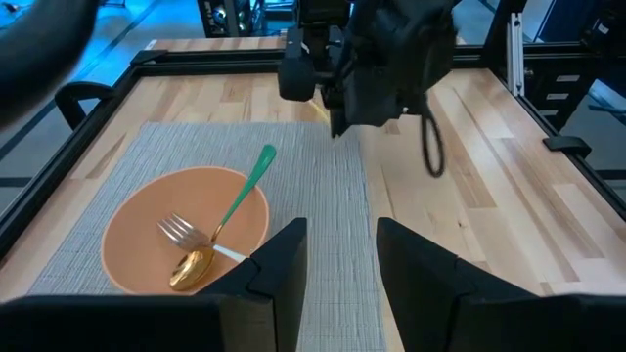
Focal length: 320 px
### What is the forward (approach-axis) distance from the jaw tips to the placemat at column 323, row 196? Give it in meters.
About 0.281 m.

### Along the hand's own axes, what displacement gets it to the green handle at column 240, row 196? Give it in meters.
It's 0.087 m to the left, 0.070 m down and 0.200 m forward in the gripper's frame.

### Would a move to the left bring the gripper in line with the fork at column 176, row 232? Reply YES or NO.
YES.

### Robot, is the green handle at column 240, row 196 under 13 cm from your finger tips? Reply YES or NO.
NO.

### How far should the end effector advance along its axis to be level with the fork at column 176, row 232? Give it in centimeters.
Around 19.5 cm to go.

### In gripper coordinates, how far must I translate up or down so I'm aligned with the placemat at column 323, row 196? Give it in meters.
The up/down offset of the placemat at column 323, row 196 from the tool axis, in the gripper frame, is 0.104 m down.

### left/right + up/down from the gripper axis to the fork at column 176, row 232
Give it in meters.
The in-plane displacement from the gripper axis to the fork at column 176, row 232 amounts to 0.156 m to the left and 0.110 m down.

